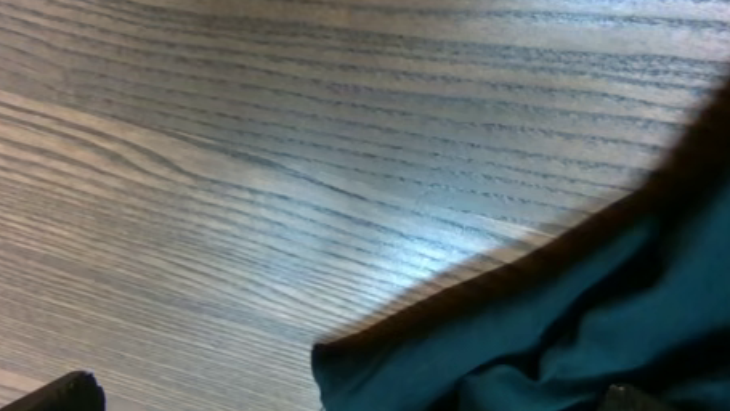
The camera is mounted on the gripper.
What's the approach distance from the fingertips to the dark fabric located at (x=692, y=299)? (in inches)
around 2.5 inches

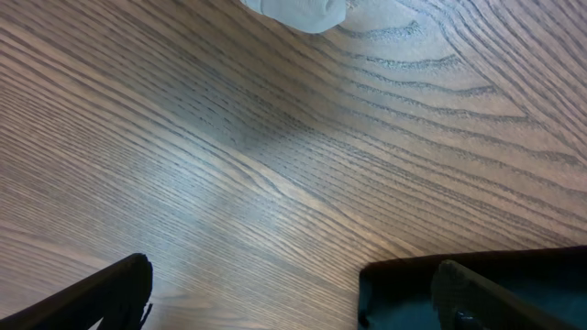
What's the approach distance from the fingertips to the black fabric located at (x=543, y=274)? (in inches)
around 4.1 inches

